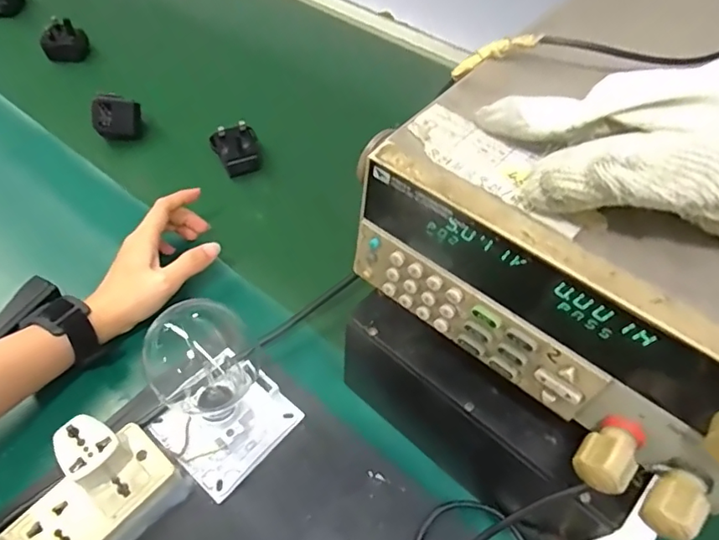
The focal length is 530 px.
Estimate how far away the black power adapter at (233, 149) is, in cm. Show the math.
Edges: (229, 126), (245, 175)
True size ≈ 5.4 cm
Apparent size = √((245 - 229)² + (175 - 126)²) = 52 px
Distance = focal length · true size / apparent size = 530 · 5.4 / 52 = 55.0 cm
